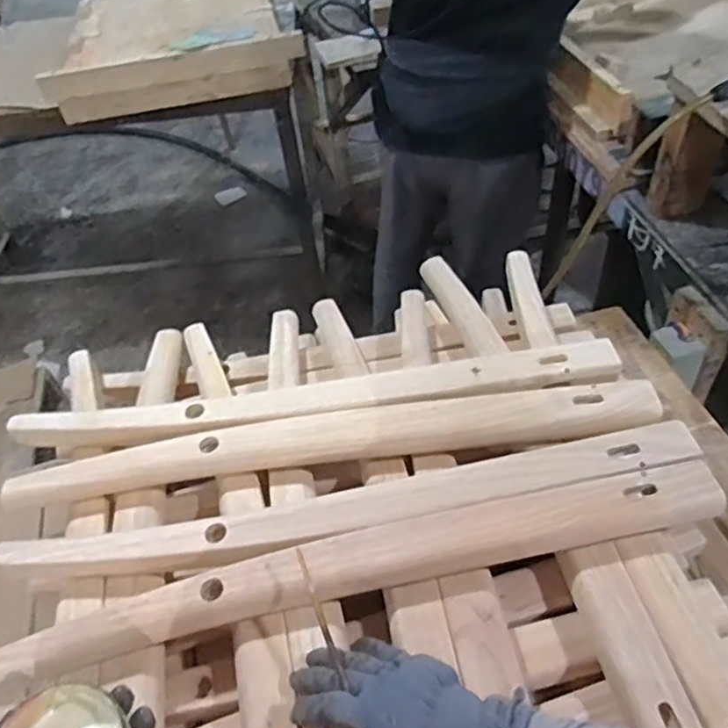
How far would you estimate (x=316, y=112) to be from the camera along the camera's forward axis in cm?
262.8

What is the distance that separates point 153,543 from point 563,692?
14.04 inches

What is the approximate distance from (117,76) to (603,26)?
107.0cm

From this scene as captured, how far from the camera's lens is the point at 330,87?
2126mm

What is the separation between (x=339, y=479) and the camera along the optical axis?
643mm

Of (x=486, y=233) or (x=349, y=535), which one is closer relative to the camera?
(x=349, y=535)

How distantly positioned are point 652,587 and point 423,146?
97.5cm

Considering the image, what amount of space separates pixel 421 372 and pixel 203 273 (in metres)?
1.977

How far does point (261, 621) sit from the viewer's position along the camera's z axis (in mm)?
514

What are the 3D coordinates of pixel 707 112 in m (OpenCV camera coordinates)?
(0.431, -0.314, 0.808)

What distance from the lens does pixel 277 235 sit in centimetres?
247.6

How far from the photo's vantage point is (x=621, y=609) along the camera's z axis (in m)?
0.495

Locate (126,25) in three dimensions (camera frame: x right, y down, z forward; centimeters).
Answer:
(-64.4, -91.5, 175.6)

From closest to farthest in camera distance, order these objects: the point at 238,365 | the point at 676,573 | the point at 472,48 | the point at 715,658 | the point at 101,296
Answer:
the point at 715,658
the point at 676,573
the point at 238,365
the point at 472,48
the point at 101,296

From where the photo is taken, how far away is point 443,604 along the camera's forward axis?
51.0 cm

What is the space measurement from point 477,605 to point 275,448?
22.7cm

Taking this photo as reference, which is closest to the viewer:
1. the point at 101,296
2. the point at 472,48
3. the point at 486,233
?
the point at 472,48

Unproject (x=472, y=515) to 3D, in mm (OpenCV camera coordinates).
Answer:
(89, 126, 527)

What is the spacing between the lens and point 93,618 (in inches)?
19.74

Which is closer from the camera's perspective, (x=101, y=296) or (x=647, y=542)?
(x=647, y=542)

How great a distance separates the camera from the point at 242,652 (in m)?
0.497

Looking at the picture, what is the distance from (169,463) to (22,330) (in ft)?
6.634
